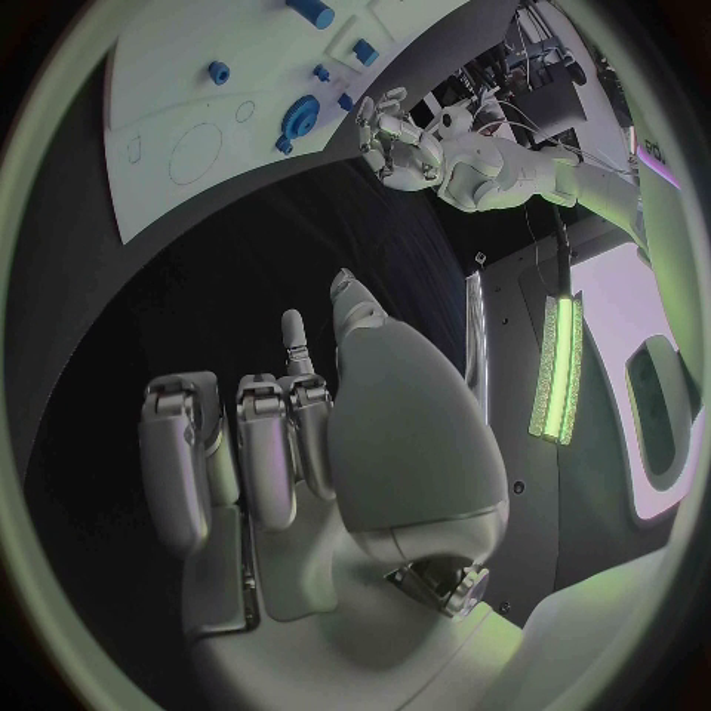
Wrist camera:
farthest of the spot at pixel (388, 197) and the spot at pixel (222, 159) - The spot at pixel (388, 197)
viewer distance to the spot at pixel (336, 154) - 1.4 feet
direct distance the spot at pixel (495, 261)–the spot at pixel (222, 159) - 10.6 feet
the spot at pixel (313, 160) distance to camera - 1.2 feet
